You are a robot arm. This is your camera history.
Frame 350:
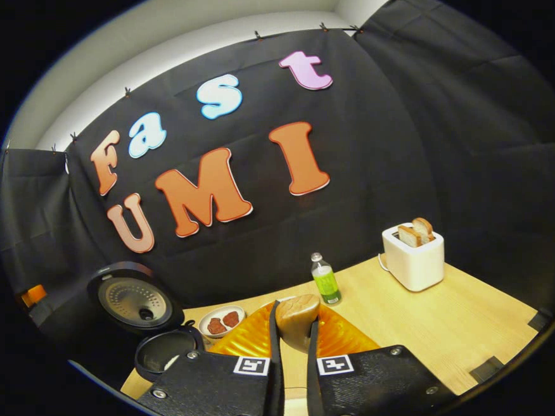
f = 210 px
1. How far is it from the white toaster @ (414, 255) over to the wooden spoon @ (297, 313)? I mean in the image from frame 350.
Going straight from the white toaster @ (414, 255) to the wooden spoon @ (297, 313) covers 45.2 cm.
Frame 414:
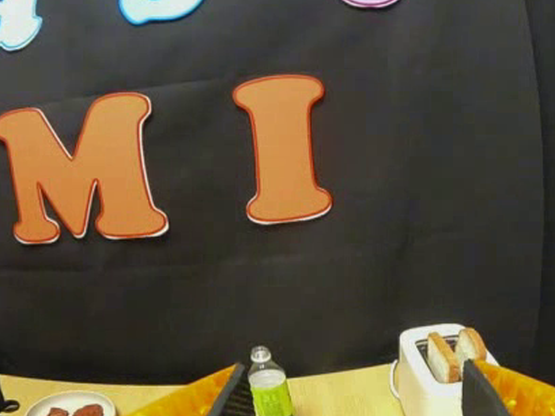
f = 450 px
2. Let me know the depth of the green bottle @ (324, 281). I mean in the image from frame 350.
Measured from the camera, the green bottle @ (324, 281) is 55.5 cm away.
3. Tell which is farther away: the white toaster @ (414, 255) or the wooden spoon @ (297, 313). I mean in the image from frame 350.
Of the two, the white toaster @ (414, 255) and the wooden spoon @ (297, 313), the farther is the white toaster.
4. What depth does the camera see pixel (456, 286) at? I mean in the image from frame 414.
Pixel (456, 286) lies at roughly 90.5 cm from the camera.
